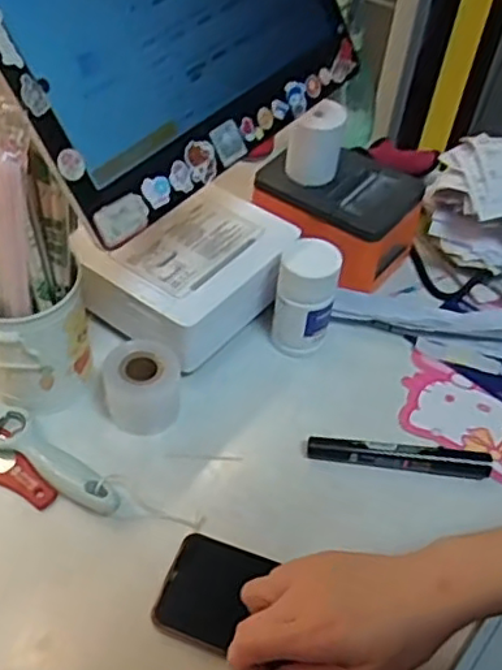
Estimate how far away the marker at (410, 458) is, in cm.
56.5
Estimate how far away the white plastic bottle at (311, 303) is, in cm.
61.2
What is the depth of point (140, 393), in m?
0.564
